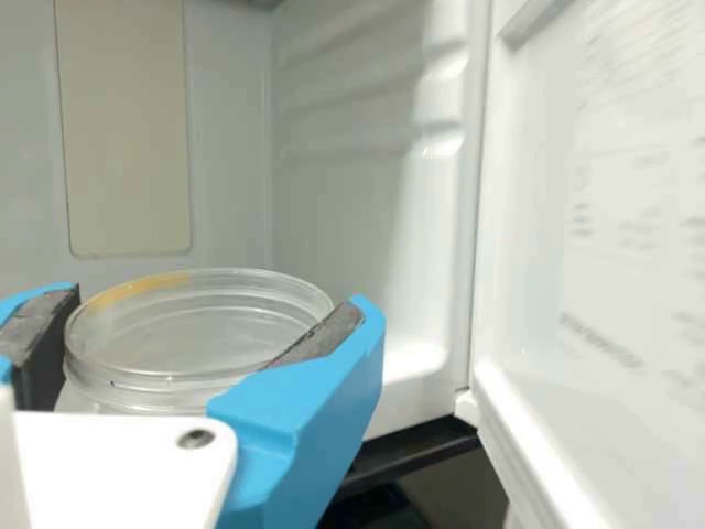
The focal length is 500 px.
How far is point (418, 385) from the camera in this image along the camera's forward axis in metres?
0.282

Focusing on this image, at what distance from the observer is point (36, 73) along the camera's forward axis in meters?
0.418

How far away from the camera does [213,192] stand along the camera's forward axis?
507mm

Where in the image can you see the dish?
(198, 332)

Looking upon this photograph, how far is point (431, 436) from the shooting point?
0.286 meters

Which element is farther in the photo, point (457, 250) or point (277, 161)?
point (277, 161)

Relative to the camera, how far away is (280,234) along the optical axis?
1.714ft

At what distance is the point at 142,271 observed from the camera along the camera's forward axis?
48.2 centimetres

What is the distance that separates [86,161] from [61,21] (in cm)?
11.7

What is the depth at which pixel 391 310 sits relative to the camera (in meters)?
0.345

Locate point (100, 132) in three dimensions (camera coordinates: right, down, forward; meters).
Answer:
(-0.226, -0.118, 0.450)

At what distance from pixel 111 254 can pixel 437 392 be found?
34.1 cm

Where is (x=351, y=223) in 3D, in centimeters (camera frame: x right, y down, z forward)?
(0.0, -3.2, 39.5)

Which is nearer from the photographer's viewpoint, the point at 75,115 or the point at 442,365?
the point at 442,365

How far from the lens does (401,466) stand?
27.0cm

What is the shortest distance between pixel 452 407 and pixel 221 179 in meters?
0.336

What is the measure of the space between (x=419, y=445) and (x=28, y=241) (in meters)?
0.376
